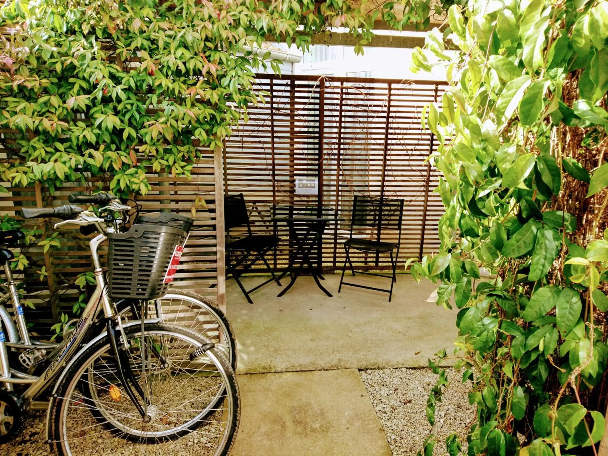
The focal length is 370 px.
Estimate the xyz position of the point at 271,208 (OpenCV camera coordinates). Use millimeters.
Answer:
(-385, -231, 4273)

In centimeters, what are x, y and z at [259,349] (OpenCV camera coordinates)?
(-36, 99, 298)

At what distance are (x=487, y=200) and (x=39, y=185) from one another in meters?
2.49

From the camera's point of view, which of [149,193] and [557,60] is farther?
[149,193]

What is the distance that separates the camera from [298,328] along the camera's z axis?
11.1ft

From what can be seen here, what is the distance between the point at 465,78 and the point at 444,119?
0.37 feet

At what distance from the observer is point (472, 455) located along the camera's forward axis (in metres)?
1.19

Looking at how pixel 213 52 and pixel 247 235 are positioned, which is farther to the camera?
pixel 247 235

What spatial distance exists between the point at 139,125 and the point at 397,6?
2822mm

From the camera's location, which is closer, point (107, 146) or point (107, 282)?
point (107, 282)

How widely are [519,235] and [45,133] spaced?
8.07 feet

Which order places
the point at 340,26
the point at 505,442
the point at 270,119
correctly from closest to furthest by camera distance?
the point at 505,442 < the point at 340,26 < the point at 270,119

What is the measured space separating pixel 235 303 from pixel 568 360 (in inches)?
133

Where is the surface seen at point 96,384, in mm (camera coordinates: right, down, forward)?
(-1231, 925, 2162)

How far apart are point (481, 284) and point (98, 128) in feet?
7.20

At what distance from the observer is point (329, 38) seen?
306 cm

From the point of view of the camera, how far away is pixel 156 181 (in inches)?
93.5

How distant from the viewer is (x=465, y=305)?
3.67 ft

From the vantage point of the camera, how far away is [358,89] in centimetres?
445

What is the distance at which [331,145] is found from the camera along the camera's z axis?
4.62 metres

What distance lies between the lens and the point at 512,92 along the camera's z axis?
75 cm

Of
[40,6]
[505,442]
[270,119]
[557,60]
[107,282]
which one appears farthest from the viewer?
[270,119]

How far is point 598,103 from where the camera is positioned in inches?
35.3
